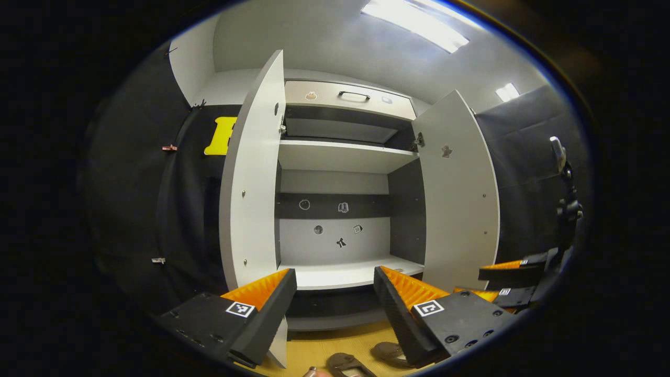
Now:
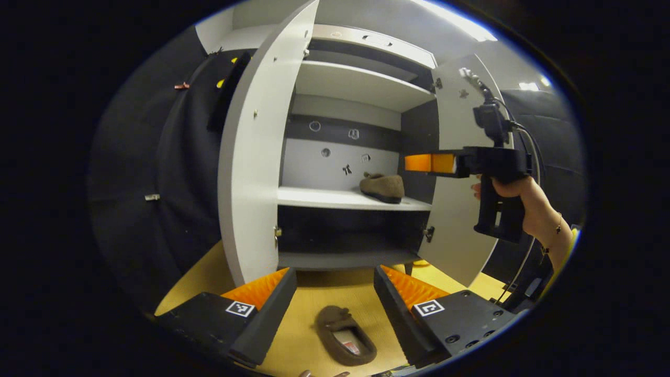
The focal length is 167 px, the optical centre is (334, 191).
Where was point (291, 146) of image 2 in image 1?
[284, 227]
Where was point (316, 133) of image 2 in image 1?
[307, 212]
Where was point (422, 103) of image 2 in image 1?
[406, 163]
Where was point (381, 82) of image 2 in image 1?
[362, 154]
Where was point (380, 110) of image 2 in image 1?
[365, 176]
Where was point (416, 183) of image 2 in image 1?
[408, 245]
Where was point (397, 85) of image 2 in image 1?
[378, 152]
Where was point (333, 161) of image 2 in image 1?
[326, 237]
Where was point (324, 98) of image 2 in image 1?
[309, 172]
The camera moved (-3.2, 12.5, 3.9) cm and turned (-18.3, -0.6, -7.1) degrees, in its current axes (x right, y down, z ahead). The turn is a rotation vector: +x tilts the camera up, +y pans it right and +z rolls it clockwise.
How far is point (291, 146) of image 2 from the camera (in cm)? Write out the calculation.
Same point in image 1: (284, 227)
Lens distortion: too large to triangulate
Estimated depth: about 62.9 cm
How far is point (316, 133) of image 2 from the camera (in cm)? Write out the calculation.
Same point in image 1: (307, 212)
Lens distortion: too large to triangulate
Estimated depth: about 63.5 cm
